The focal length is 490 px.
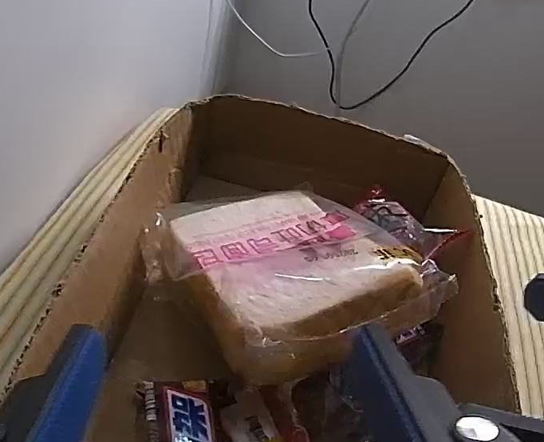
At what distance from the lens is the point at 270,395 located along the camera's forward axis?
0.653 feet

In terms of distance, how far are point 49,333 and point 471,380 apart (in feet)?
0.57

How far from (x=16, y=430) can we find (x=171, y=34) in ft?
1.32

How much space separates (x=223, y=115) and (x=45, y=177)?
11.5 cm

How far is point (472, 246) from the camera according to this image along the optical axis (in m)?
0.24

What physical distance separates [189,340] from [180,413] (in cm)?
5.8

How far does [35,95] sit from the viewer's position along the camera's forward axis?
0.23 metres

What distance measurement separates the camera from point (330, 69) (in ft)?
2.22

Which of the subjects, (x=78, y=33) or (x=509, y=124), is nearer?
(x=78, y=33)

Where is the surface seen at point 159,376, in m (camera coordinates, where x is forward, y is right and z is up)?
(0.208, -0.049, -0.070)

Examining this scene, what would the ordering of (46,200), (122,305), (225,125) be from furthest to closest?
1. (225,125)
2. (46,200)
3. (122,305)

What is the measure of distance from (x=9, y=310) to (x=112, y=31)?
0.19 meters

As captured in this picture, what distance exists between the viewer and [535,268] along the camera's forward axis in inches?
12.82

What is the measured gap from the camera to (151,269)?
0.24m

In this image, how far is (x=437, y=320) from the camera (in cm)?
25.0

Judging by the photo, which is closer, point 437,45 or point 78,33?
point 78,33

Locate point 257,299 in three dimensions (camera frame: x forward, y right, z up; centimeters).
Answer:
(17.9, -0.5, -2.9)

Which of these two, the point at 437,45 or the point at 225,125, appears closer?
the point at 225,125

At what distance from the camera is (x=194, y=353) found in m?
0.22

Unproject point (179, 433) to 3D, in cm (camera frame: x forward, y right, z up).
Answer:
(16.4, -3.2, -7.7)

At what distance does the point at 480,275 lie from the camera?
0.22 m

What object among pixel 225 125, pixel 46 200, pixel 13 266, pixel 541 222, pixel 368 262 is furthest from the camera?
pixel 541 222

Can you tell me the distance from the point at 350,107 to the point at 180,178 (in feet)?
1.58
